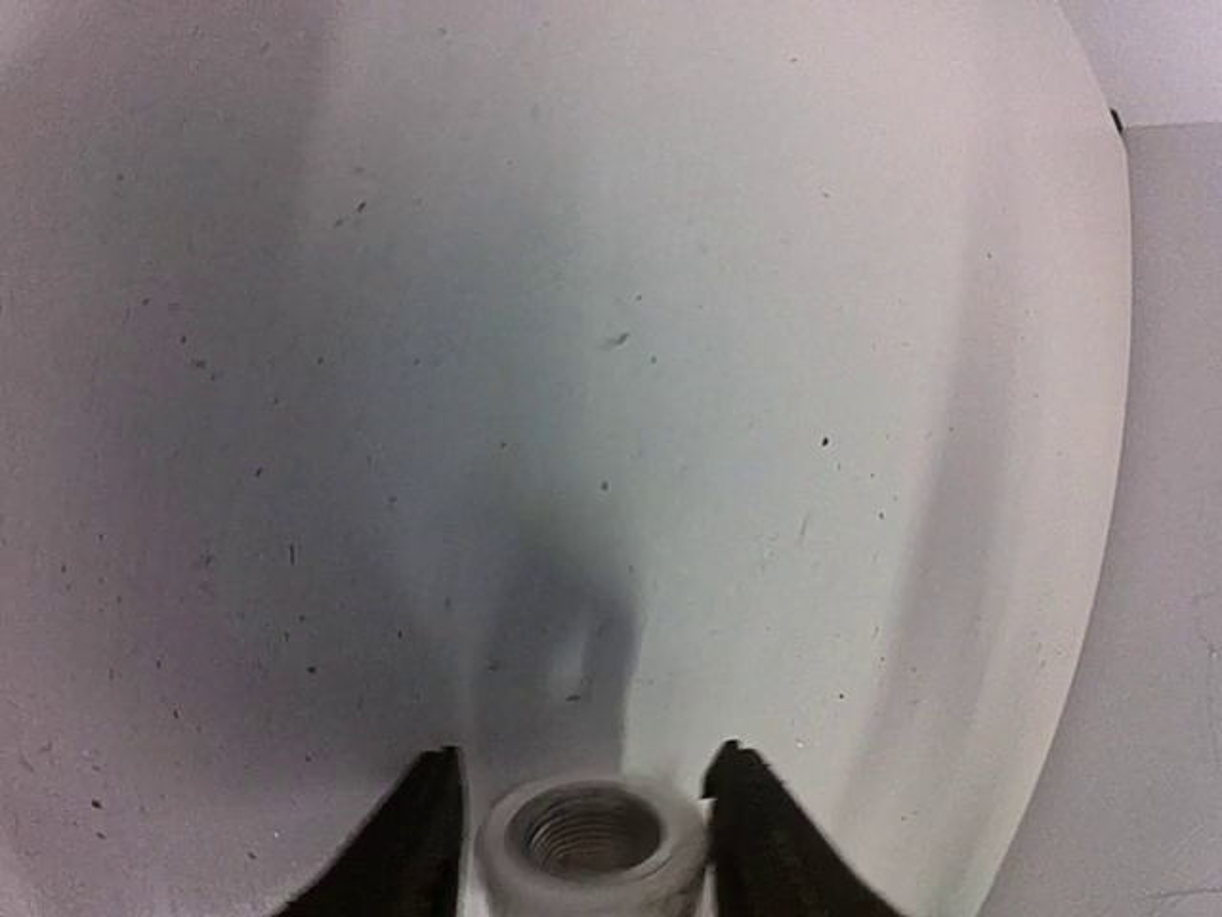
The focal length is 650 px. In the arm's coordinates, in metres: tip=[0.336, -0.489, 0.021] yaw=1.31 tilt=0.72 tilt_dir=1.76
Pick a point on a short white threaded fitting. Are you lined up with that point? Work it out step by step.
Short white threaded fitting: at (589, 841)
Going straight down, the gripper lands at: (540, 732)
Offset right in the picture ~ 0.001 m
Offset up in the picture ~ -0.018 m
Picture right, in the arm's axes = (cos(yaw), sin(yaw)) = (cos(1.31), sin(1.31)) = (0.258, 0.966)
Picture up, in the arm's axes = (-sin(yaw), cos(yaw)) = (-0.966, 0.258)
Move = offset right * picture right + offset up * picture up = 0.001 * (0.258, 0.966) + (-0.018) * (-0.966, 0.258) = (0.018, -0.004) m
Target = tip + move = (0.336, -0.489) + (0.018, -0.004) = (0.354, -0.493) m
Length of the move = sqrt(0.018**2 + (-0.004)**2) = 0.018 m
Lined up (within 0.02 m)? 0.018 < 0.02, so yes
